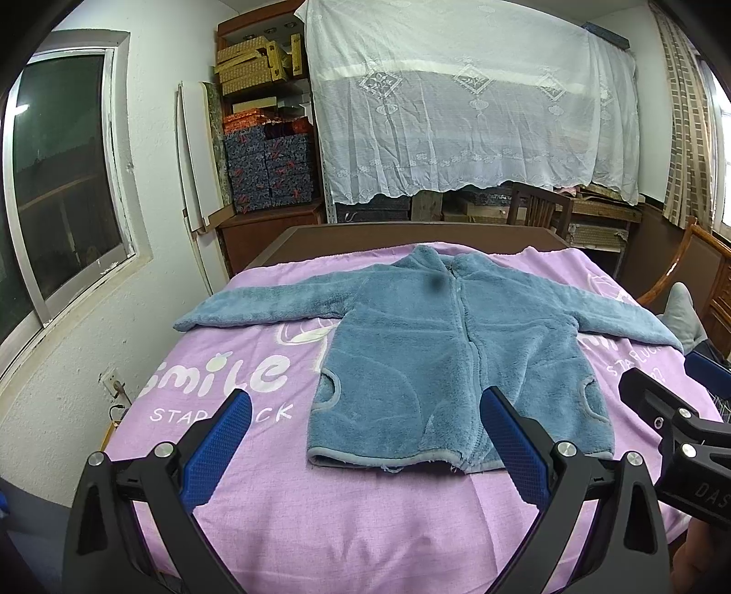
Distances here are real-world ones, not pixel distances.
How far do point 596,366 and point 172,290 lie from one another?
1.527 metres

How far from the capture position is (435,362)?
31.2cm

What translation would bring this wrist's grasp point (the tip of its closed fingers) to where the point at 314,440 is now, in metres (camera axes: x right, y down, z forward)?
(-0.045, 0.081, 0.095)

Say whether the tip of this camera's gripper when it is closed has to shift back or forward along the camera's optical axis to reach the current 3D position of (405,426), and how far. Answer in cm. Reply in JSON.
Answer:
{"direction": "forward", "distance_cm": 11.0}

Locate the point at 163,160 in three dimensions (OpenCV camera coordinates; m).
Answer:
(-0.963, -0.708, 0.939)

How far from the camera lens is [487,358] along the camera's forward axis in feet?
0.978

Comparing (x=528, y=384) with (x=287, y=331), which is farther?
(x=287, y=331)

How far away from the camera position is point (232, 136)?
1.278m

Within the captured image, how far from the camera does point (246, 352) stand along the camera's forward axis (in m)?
0.369

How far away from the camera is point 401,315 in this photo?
39.8cm

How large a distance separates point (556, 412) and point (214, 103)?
6.182 ft

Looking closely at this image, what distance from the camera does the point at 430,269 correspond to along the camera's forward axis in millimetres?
499

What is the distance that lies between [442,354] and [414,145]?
112.9 centimetres

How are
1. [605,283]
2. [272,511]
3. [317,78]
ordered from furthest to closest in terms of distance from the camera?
[317,78]
[605,283]
[272,511]

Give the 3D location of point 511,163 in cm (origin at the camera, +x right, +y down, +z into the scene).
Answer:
(71.6, -71.3, 111.1)

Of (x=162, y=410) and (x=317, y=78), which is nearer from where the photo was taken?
(x=162, y=410)

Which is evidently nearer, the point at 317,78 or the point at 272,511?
the point at 272,511

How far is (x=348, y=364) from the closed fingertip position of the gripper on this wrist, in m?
0.192

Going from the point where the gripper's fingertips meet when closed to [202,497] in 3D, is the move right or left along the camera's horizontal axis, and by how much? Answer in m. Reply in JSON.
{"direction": "left", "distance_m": 0.049}

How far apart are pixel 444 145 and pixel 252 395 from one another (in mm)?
1272

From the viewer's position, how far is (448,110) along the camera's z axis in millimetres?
1007

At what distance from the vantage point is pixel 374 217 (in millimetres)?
1436

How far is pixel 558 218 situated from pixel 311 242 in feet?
3.620

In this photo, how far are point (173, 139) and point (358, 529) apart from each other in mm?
1596

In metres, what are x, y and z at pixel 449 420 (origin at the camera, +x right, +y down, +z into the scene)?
(0.074, 0.099, 0.227)

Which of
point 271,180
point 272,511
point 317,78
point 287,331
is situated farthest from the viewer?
point 271,180

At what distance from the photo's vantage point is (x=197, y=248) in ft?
4.259
